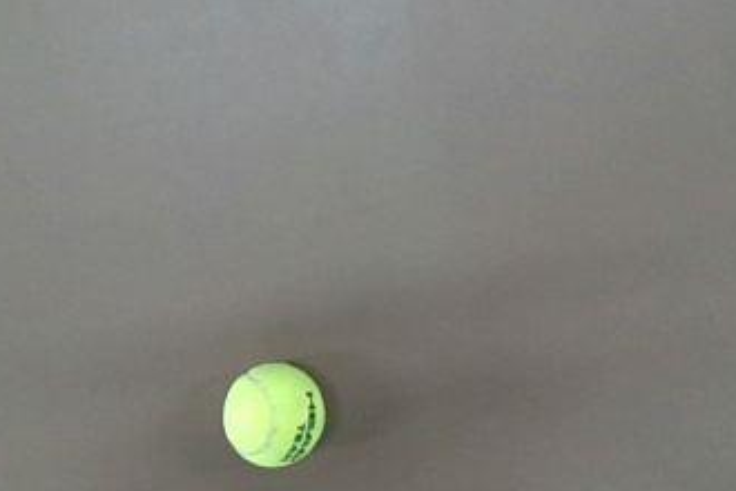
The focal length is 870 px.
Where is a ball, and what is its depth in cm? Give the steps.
Position in the image: (275, 418)
Edges: (221, 415), (326, 415)
Size in the image = 326 − 221 = 105 px
Physical size ≈ 6.8 cm
Distance from the camera = focal length × physical size / size in the image = 870 × 6.8 / 105 = 56.3 cm
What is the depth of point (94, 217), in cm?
57.2
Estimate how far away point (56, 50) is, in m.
0.56
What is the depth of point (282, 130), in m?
0.56
